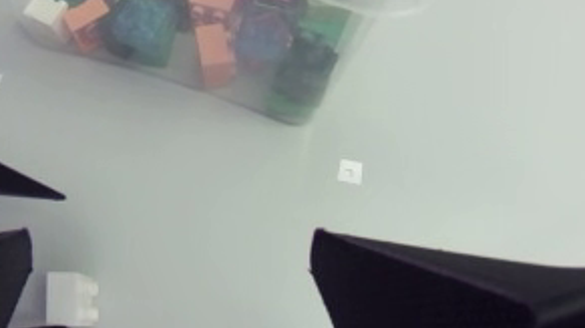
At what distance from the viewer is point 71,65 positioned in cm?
31.1

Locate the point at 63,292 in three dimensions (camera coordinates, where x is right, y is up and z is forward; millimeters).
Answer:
(-125, -76, 229)

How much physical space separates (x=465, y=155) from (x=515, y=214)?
6.0 cm

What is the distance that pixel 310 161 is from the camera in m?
0.307

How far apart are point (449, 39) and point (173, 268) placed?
0.911 ft

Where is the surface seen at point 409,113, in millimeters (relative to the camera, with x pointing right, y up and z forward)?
(87, 35, 329)

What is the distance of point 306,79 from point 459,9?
208 millimetres

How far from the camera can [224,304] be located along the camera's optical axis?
10.60 inches

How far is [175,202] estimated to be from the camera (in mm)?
287

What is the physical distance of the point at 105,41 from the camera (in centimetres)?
27.7

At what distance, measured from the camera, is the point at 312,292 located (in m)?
0.278

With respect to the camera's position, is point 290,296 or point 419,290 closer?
point 419,290

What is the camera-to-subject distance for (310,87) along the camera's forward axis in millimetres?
257

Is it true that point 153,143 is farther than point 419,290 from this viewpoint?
Yes

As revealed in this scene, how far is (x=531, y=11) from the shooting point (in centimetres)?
38.6

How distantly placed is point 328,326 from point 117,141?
0.186 meters

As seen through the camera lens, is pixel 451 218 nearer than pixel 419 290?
No

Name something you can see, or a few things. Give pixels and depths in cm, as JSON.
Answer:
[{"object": "table", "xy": [173, 248], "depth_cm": 27.7}]
